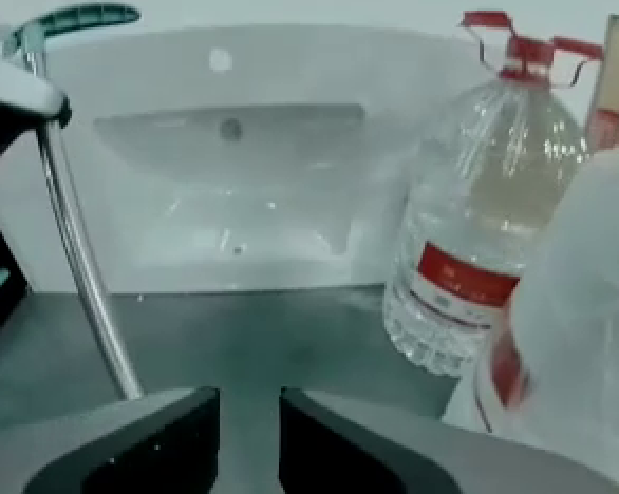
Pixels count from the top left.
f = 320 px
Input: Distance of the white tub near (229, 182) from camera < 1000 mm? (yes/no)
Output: Yes
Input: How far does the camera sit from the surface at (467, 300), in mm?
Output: 434
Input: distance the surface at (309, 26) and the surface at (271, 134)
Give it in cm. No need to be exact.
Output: 17
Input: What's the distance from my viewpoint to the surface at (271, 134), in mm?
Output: 487
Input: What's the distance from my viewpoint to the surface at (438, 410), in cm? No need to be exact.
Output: 50
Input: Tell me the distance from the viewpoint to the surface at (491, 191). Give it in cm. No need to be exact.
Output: 38
